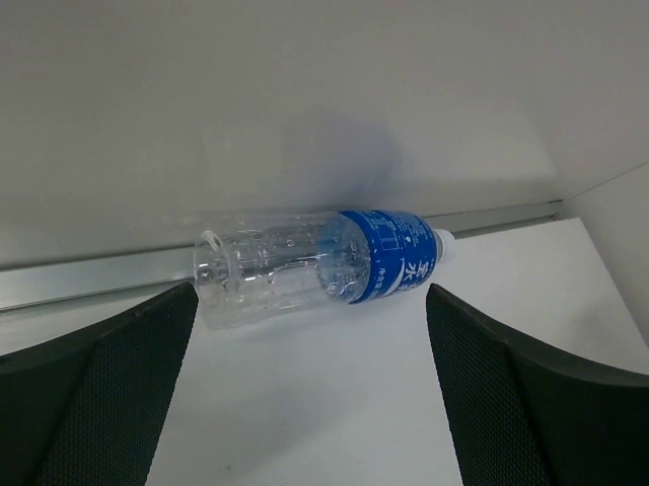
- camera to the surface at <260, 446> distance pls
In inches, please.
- Approx. 8.9 in.
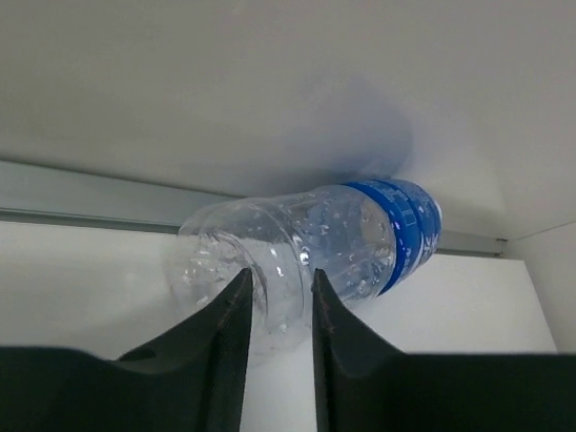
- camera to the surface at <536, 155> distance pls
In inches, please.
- Approx. 11.1 in.
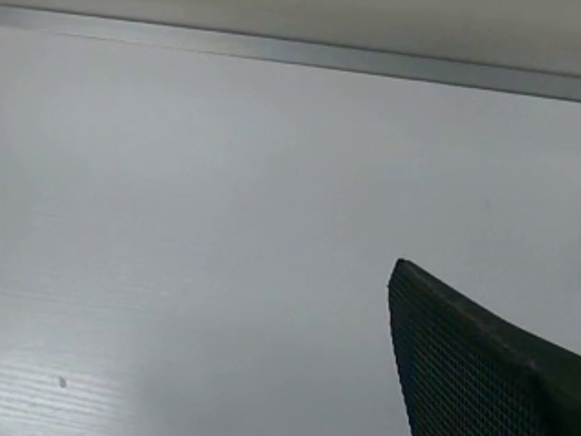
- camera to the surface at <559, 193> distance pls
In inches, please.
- Approx. 24.7 in.
